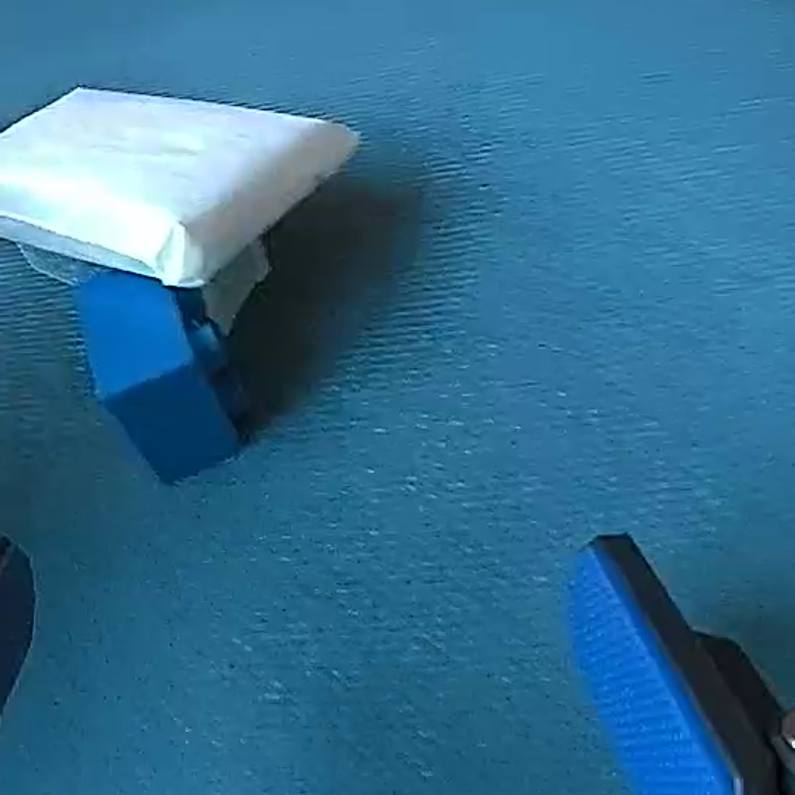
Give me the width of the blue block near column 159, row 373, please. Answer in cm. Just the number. 2.6
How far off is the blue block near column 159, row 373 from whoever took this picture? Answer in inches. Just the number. 6.3
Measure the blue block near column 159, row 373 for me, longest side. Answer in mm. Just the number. 41
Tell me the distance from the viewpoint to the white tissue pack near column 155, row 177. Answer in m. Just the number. 0.172
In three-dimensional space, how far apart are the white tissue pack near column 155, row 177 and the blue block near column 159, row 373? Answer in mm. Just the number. 39
